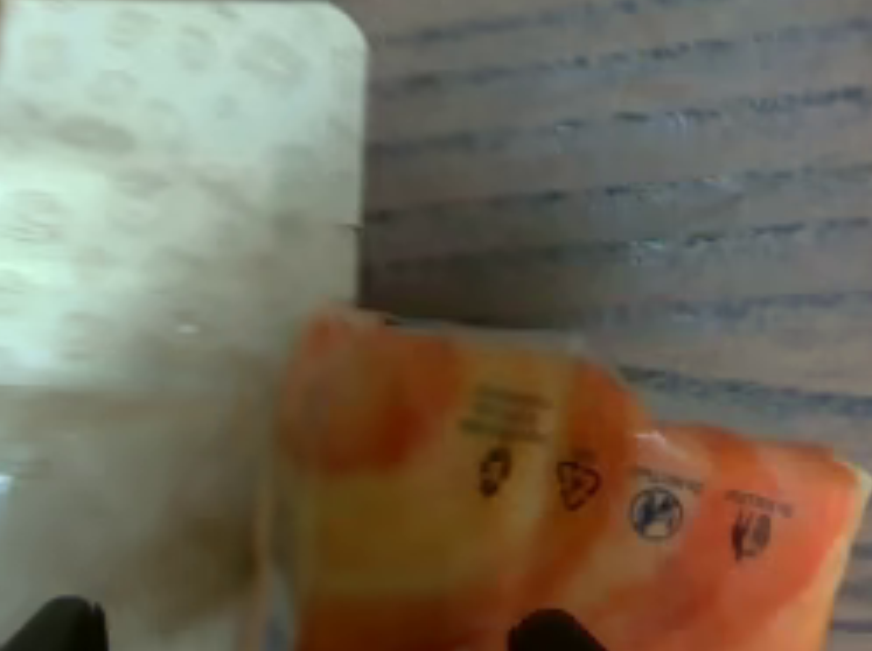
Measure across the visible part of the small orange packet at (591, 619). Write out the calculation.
Real size ≈ 4.7 cm
Edges: (297, 595), (824, 638)
Size in the image = sqrt((824 - 297)^2 + (638 - 595)^2) = 529 px
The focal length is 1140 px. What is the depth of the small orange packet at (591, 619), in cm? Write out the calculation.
Depth = focal length * real size / size in the image = 1140 * 4.7 / 529 = 10.1 cm
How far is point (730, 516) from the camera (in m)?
0.098
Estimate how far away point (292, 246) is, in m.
0.125
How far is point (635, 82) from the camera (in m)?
0.129
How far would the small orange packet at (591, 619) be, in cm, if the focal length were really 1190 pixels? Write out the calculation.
Depth = focal length * real size / size in the image = 1190 * 4.7 / 529 = 10.6 cm
